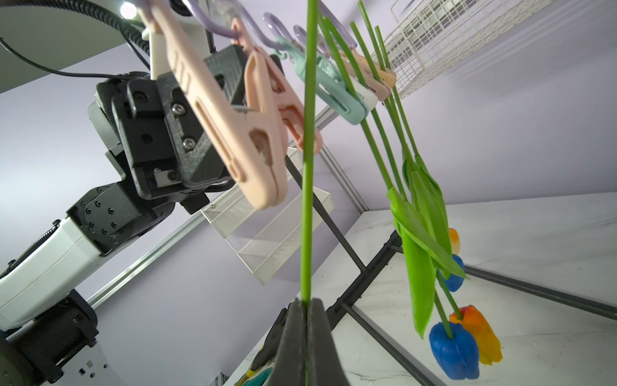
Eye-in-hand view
the point at (x=384, y=364) compared to the point at (x=184, y=271), nearer: point at (x=384, y=364)
camera-to-point at (x=62, y=117) distance (inches): 23.2
distance camera to the point at (x=268, y=158) (inches): 2.9
deeper of the point at (x=557, y=12) and the point at (x=126, y=229): point at (x=557, y=12)
real distance the point at (x=126, y=229) to the point at (x=557, y=12) (inches): 23.6
